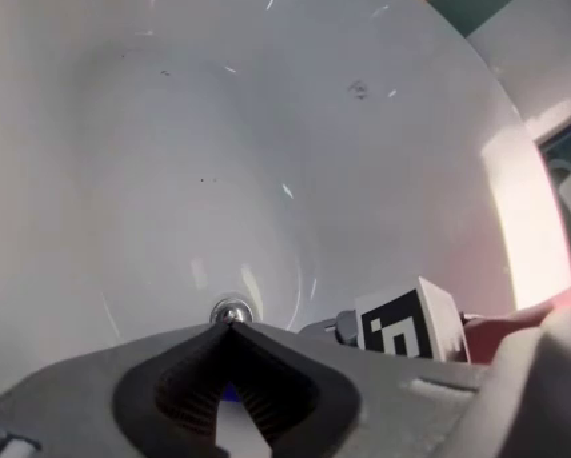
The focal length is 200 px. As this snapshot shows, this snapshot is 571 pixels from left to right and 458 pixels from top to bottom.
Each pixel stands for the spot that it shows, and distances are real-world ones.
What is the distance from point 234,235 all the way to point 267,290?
0.108 meters

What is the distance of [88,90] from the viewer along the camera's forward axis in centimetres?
23.4

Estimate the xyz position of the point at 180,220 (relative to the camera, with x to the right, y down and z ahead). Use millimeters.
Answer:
(-161, -13, 283)

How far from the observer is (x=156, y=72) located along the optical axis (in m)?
0.323

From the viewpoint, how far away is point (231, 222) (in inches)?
12.94

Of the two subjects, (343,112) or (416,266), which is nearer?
(416,266)

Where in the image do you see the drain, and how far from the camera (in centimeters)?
(231, 313), 28.9 centimeters

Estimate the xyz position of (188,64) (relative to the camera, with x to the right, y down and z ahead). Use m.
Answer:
(-0.212, -0.410, 0.372)

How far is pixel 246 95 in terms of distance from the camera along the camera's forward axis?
1.398ft

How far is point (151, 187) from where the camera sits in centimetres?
27.1

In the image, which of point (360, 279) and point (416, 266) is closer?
point (416, 266)

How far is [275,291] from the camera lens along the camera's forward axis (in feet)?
1.109

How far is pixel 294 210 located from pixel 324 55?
325mm

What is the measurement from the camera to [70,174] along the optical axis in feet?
0.655

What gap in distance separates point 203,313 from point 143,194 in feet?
0.688

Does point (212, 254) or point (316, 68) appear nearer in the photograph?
point (212, 254)

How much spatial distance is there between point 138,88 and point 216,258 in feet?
1.293

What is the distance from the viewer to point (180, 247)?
0.273 meters
